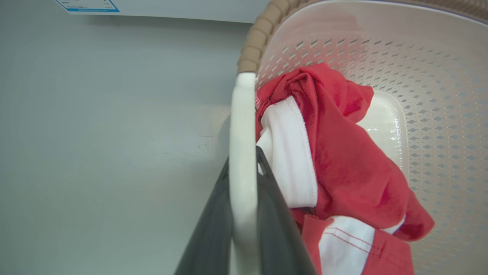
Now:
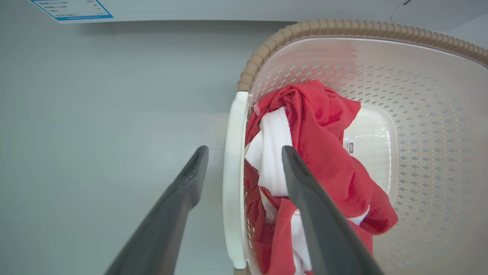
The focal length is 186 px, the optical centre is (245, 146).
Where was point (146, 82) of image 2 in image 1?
[134, 45]
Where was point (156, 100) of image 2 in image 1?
[144, 67]
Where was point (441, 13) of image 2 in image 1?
out of view
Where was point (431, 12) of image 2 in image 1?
out of view
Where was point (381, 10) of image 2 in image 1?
out of view
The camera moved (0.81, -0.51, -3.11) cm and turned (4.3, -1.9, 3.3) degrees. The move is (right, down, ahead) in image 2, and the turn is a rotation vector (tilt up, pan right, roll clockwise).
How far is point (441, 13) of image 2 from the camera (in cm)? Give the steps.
In image 1: out of view, so can't triangulate
Depth by eye: about 23.2 cm
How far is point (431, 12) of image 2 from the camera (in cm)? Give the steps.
In image 1: out of view, so can't triangulate
Depth by eye: about 23.1 cm
